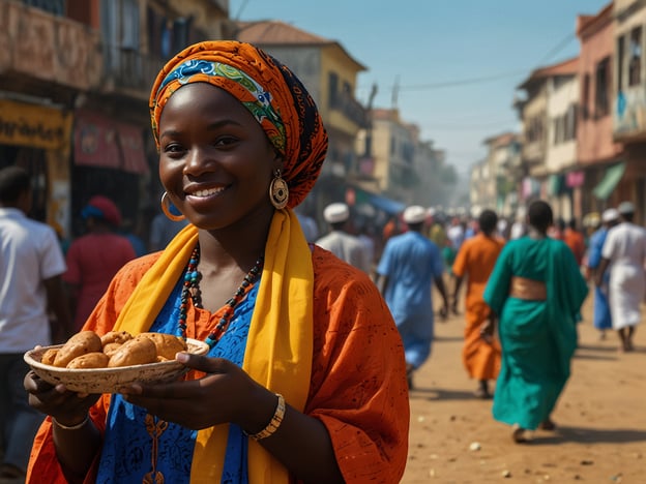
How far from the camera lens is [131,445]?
83.4 inches

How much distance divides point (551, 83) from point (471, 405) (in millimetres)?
34094

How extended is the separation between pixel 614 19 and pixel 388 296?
17.0 metres

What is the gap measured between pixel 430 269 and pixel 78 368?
25.9ft

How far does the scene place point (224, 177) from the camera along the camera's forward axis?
2.09m

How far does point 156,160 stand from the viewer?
2075 cm

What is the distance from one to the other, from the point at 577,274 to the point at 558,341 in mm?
592

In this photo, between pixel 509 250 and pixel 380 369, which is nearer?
pixel 380 369

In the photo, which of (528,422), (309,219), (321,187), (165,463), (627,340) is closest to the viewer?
(165,463)

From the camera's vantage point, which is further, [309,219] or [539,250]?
[309,219]

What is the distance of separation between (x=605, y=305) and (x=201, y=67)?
38.9 feet

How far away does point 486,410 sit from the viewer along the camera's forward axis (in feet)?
27.8

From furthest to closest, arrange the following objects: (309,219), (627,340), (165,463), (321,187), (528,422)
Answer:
(321,187) > (627,340) > (309,219) > (528,422) > (165,463)

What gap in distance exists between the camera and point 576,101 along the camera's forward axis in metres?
35.2

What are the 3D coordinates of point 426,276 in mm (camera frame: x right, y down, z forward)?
(1131, 381, 9523)

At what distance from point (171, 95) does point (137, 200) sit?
17.8 meters

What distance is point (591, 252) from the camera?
43.3ft

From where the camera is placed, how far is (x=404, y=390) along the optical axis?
218 cm

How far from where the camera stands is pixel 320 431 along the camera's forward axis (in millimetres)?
1983

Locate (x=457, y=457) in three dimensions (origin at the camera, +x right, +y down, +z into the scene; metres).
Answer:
(1.03, 1.65, 6.63)

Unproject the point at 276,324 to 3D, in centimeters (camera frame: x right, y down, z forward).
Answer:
(-11, 20, 206)

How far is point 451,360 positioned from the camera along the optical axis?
1165 cm

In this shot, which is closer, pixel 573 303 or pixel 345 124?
pixel 573 303
